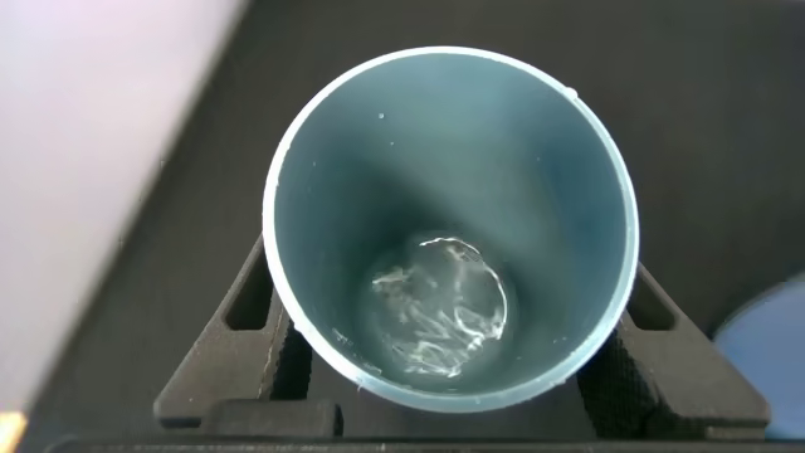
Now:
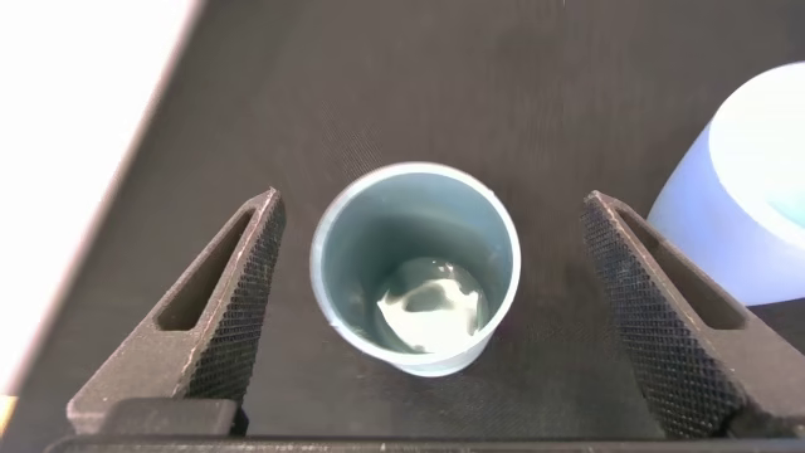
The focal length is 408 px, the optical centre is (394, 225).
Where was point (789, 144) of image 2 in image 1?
out of view
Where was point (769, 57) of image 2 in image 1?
out of view
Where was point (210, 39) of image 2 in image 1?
[252, 30]
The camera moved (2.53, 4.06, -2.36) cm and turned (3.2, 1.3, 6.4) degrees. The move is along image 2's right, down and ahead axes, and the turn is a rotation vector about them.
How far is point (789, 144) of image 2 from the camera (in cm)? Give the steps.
Same point in image 1: out of view, so can't triangulate
Depth by eye ≈ 16.5 cm
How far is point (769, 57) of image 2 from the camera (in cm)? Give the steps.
Same point in image 1: out of view, so can't triangulate
Depth by eye ≈ 27.7 cm
